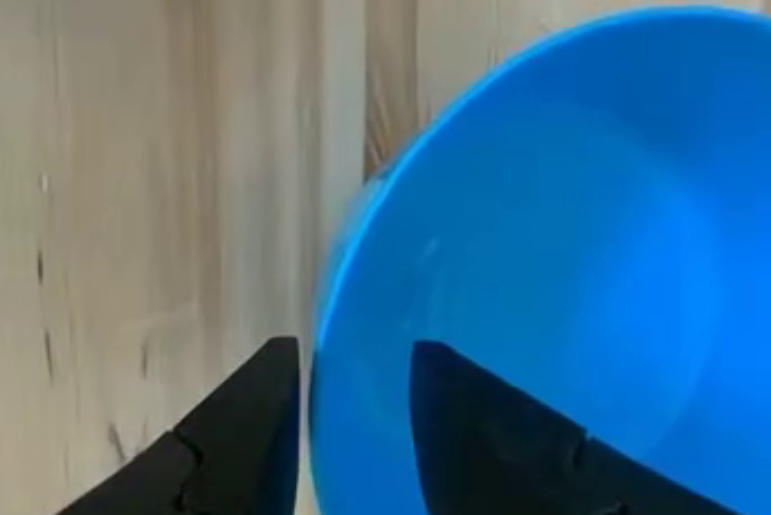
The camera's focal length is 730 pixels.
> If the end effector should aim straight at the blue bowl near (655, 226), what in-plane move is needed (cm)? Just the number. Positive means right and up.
(+6.9, +0.8)
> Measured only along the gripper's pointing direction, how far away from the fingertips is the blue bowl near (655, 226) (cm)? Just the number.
5.5
